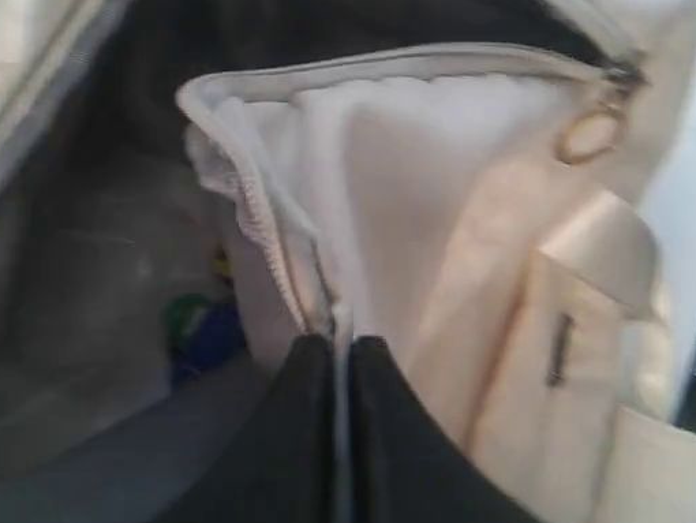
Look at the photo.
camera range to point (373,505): 7 cm
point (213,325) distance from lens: 33 cm
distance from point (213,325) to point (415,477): 27 cm
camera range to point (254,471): 8 cm
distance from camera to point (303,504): 7 cm
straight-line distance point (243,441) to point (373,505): 2 cm
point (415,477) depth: 8 cm
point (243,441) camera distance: 8 cm
